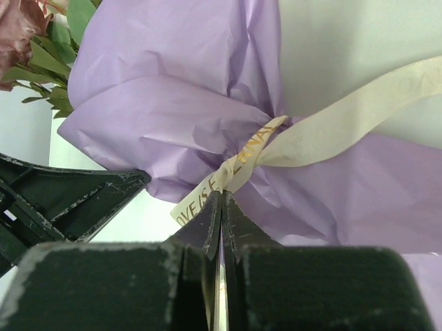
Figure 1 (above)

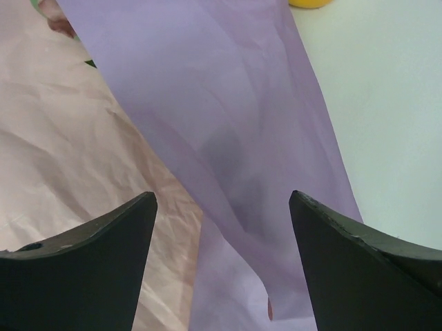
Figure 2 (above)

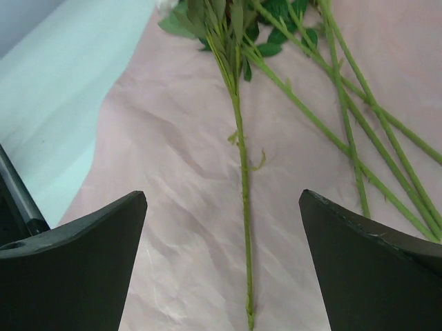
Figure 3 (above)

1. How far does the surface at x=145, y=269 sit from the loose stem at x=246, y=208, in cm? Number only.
10.7
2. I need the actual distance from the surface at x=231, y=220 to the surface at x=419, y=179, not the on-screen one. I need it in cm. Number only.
15.6
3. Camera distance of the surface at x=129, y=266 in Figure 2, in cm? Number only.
11.0
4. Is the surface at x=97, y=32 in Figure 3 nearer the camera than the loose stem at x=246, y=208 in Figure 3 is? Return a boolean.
false
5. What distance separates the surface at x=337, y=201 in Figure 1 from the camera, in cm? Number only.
17.0
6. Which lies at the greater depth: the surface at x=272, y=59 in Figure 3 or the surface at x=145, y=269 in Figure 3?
surface at x=272, y=59 in Figure 3
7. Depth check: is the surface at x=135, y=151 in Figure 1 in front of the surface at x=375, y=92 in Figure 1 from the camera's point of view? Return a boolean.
false
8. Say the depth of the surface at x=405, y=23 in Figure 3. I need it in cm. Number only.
26.5
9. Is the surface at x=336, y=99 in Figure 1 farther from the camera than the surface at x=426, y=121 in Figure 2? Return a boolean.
false
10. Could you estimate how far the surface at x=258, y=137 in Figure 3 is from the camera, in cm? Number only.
26.5
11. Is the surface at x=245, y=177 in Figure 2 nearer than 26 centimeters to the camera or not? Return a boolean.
true
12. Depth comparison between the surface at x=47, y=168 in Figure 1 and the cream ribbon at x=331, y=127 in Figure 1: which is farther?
surface at x=47, y=168 in Figure 1
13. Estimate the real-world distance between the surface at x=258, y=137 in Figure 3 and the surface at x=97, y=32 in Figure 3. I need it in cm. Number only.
32.7
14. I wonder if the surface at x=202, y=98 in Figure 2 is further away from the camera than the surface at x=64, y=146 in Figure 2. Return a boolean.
false
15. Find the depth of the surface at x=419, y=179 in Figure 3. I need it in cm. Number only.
21.2
